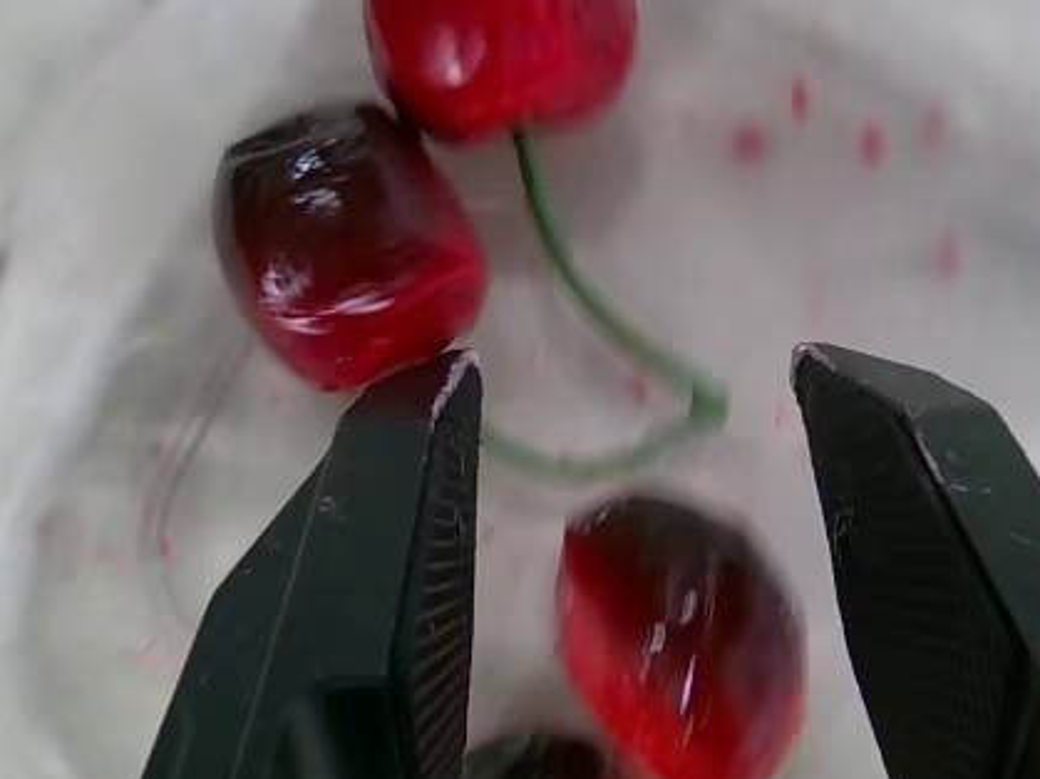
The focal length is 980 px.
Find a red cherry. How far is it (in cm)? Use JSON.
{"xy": [346, 241], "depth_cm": 10.0}
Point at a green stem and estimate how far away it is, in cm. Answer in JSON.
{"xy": [706, 395], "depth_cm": 12.2}
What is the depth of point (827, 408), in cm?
9.3
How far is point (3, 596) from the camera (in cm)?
11.7
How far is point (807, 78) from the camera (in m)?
0.122
